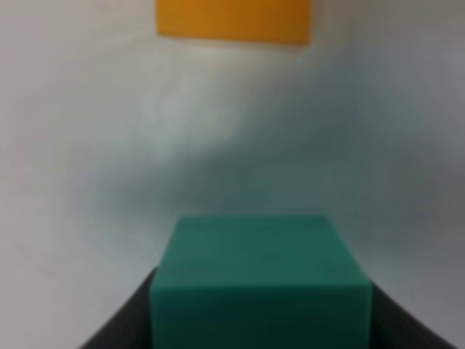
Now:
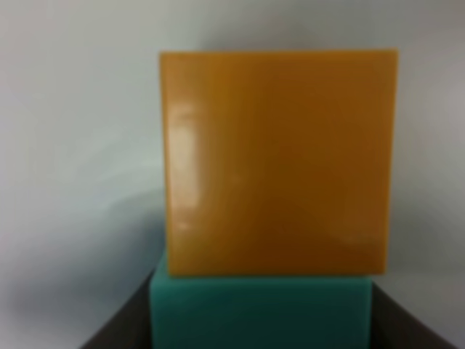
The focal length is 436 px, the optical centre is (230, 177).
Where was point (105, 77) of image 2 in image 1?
out of view
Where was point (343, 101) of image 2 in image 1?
out of view
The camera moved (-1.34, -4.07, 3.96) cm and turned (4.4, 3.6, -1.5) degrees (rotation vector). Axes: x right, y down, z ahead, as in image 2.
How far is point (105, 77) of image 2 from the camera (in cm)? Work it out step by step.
Same point in image 1: out of view, so can't triangulate
Depth ≈ 10.9 cm
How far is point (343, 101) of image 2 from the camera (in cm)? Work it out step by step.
Same point in image 1: out of view, so can't triangulate
Depth ≈ 7.9 cm
